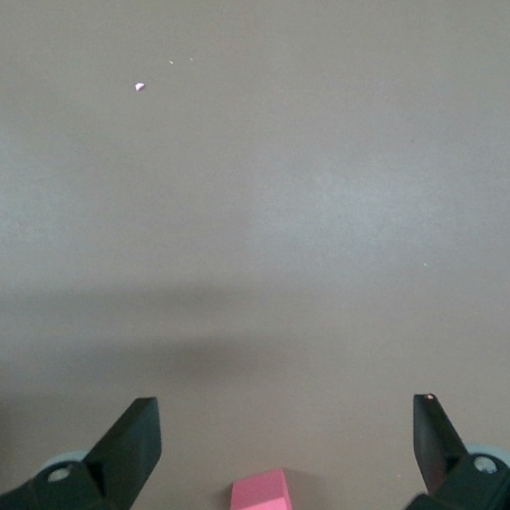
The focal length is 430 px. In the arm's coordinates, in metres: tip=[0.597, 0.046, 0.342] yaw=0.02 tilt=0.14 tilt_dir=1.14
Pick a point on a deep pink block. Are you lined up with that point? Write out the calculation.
Deep pink block: at (260, 492)
Spot straight below the gripper: (286, 298)
Error right in the picture ≈ -0.031 m
Error up in the picture ≈ -0.210 m
Picture right, in the arm's axes = (cos(yaw), sin(yaw)) = (cos(0.02), sin(0.02)) = (1.000, 0.020)
Picture up, in the arm's axes = (-sin(yaw), cos(yaw)) = (-0.020, 1.000)
Move = error right × picture right + error up × picture up = -0.031 × (1.000, 0.020) + (-0.210) × (-0.020, 1.000) = (-0.027, -0.211) m
Target = tip + move = (0.597, 0.046) + (-0.027, -0.211) = (0.570, -0.165) m
Distance to move = √((-0.027)² + (-0.211)²) = 0.213 m
Lined up (within 0.02 m)? 0.213 ≥ 0.02, so no
